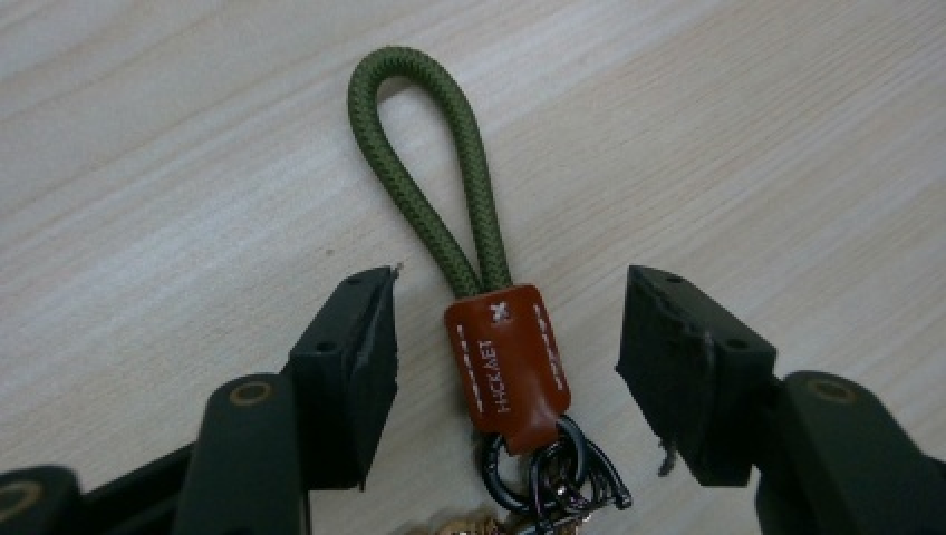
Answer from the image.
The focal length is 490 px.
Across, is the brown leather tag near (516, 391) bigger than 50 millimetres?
No

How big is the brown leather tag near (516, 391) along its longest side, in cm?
3.8 centimetres

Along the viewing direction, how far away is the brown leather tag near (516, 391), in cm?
11.5 centimetres

